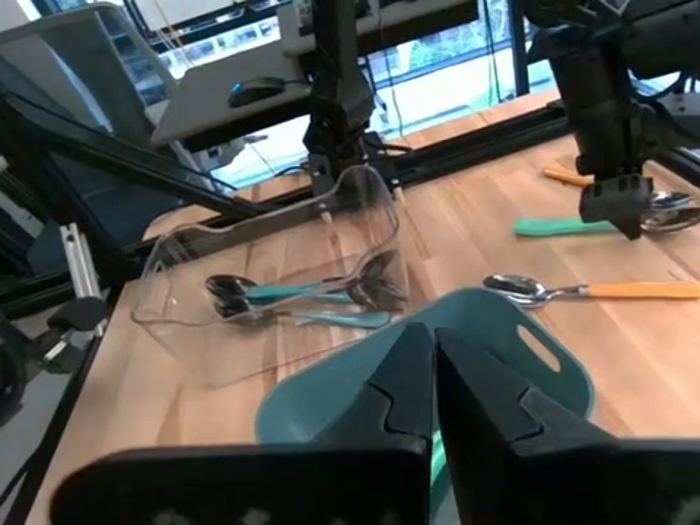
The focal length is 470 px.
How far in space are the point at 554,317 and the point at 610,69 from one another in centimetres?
21.8

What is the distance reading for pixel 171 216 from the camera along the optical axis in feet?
2.652

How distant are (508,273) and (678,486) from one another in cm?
46.7

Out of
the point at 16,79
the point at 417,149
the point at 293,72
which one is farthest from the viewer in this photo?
the point at 16,79

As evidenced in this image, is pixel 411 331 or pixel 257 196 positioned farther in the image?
pixel 257 196

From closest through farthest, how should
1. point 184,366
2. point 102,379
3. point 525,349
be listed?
point 525,349 → point 184,366 → point 102,379

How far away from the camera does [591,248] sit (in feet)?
1.532

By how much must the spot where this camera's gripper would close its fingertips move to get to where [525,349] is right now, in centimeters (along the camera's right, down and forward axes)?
(11.2, 4.7, 23.8)

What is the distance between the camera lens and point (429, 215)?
0.604 metres

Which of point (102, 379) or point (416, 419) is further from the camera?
point (102, 379)

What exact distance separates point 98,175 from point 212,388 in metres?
0.370

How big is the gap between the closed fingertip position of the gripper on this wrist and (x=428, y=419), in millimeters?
46

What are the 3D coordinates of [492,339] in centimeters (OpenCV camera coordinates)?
(11.3, 6.1, 36.6)

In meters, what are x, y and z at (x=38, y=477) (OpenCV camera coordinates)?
(-0.284, 0.198, 0.461)

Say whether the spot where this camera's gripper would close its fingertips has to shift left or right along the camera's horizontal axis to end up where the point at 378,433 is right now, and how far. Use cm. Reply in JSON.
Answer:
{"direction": "left", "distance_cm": 1.8}

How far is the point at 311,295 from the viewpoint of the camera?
46.8 cm

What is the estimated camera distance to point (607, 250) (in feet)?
1.508

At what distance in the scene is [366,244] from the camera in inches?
23.40

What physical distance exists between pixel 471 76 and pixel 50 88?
8.044 feet

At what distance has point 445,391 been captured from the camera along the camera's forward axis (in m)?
0.086

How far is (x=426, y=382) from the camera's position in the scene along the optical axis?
2.93 inches

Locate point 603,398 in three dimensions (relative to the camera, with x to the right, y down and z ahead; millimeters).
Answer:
(193, 104, 342)

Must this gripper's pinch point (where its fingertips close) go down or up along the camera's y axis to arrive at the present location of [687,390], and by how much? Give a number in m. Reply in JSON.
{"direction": "down", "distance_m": 0.077}

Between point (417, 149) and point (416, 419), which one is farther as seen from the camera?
point (417, 149)

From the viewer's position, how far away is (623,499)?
0.035 meters

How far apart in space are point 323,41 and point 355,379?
0.396 meters

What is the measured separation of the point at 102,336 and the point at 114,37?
5.017 feet
